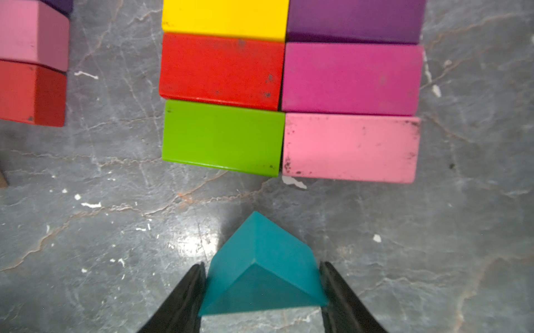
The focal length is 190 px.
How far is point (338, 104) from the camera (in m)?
0.086
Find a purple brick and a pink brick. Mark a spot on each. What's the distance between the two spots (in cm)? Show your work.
Purple brick: pixel (321, 21), depth ≈ 8.5 cm
Pink brick: pixel (366, 148), depth ≈ 8.6 cm
Difference across the image ≈ 5.8 cm
Depth difference = 8.6 - 8.5 = 0.1 cm
Distance = √(difference across the image² + depth difference²) = √(5.8² + 0.1²) = 5.8 cm
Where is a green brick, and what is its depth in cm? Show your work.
Pixel: (221, 136)
Edges: (163, 131), (281, 145)
Span in pixels = √((281 - 163)² + (145 - 131)²) = 119 px
Actual span ≈ 6.0 cm
Distance = focal length × actual span / span in pixels = 190 × 6.0 / 119 = 9.6 cm
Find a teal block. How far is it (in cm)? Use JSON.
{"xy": [284, 278], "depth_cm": 7.1}
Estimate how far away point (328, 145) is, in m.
0.088
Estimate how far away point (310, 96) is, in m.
0.087
